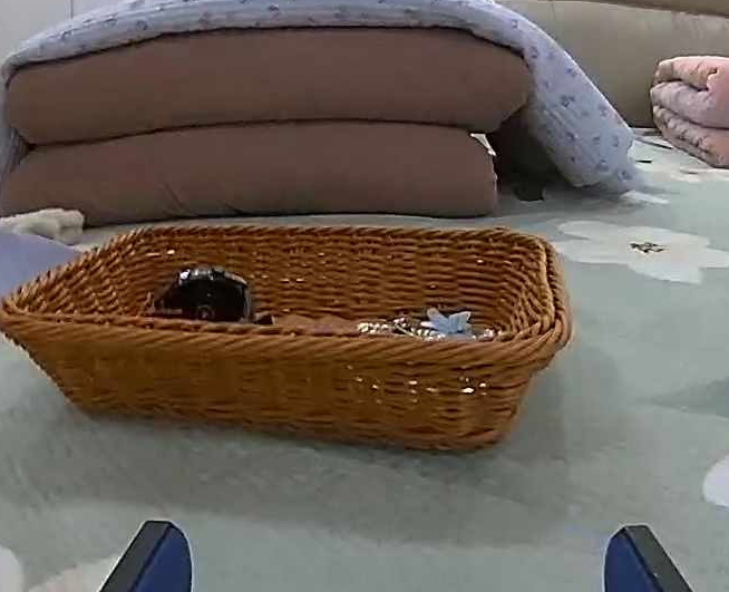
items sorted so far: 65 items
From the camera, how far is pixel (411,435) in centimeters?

About 30.2cm

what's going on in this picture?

a brown wicker basket with a few small items in it sits on a pale green floral cover, with folded bedding stacked behind it.

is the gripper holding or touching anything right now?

no, nothing

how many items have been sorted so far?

65 items

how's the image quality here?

it's a bit soft and grainy, but the lighting is good enough to see the main things clearly.

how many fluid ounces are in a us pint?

there are 16 us fluid ounces in a us pint.

